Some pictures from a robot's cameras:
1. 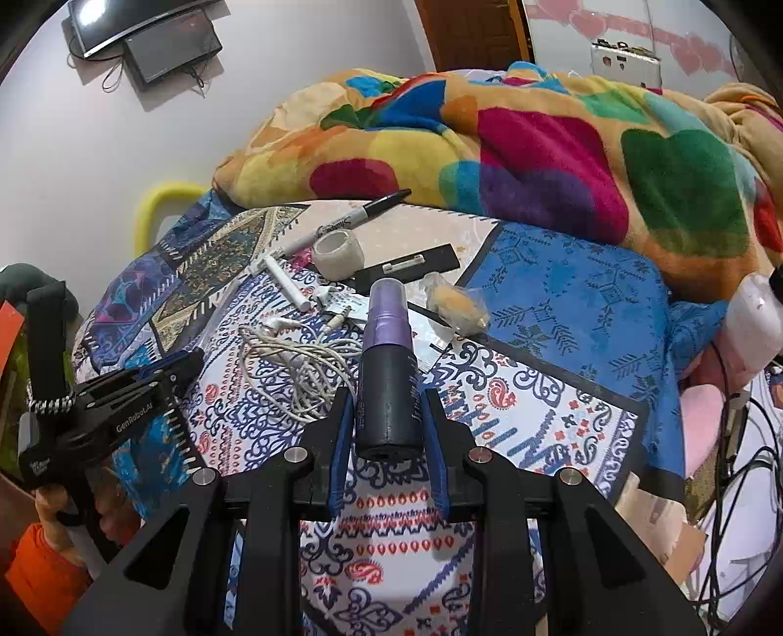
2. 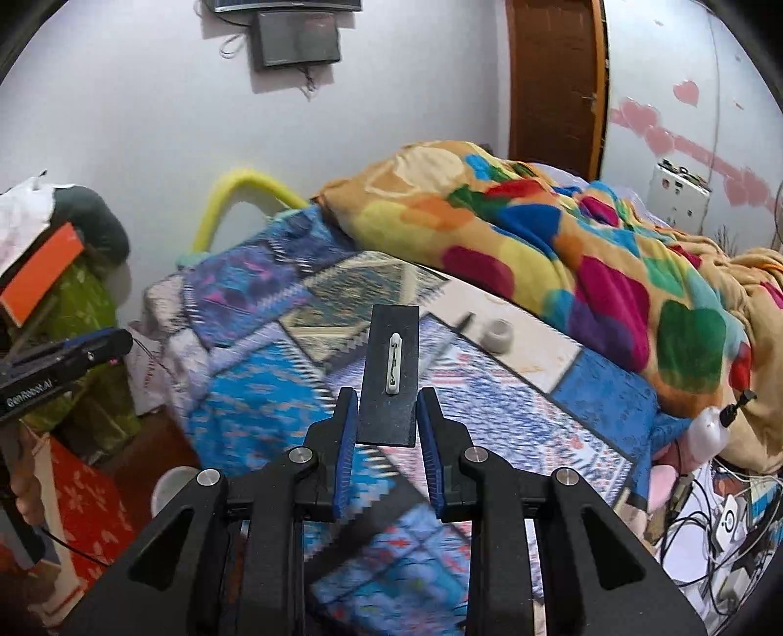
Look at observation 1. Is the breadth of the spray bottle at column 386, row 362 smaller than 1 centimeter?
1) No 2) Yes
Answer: 1
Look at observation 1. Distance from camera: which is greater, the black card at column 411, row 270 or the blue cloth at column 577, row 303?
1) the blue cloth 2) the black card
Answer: 2
